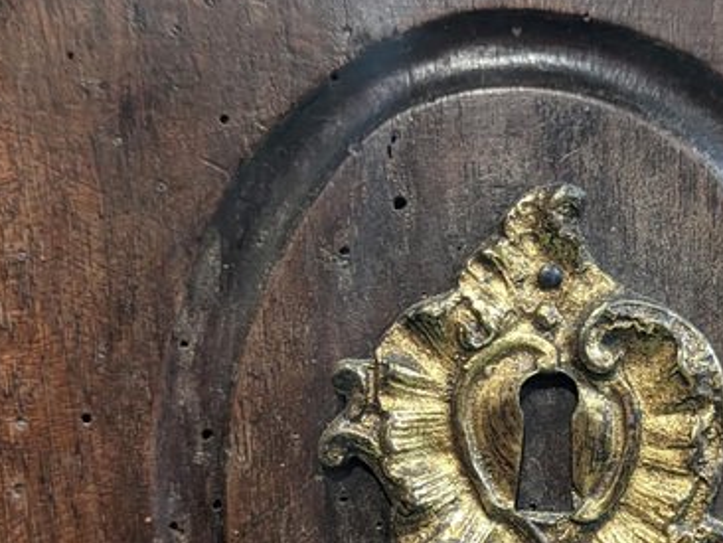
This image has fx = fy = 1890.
Between the keyhole at pixel 546,445 and the oval carved molding at pixel 210,476, how far is it?
Answer:
5.7 cm
Along the viewing direction, how far away is the oval carved molding?
Answer:
31.9 cm
Checking: how far is the scalloped brass ornament from my camera right now?
Answer:
31.4 cm
Camera distance of the keyhole?
Answer:
32.0 cm
How far from pixel 658,360 is the scalloped brass ornament at pixel 477,459?
Answer:
3.5 cm
Give an estimate of the distance between pixel 360,172 and pixel 481,518.
Answer:
6.2 cm
For this image, is pixel 658,360 less than 15 cm away from the camera?
Answer:
No
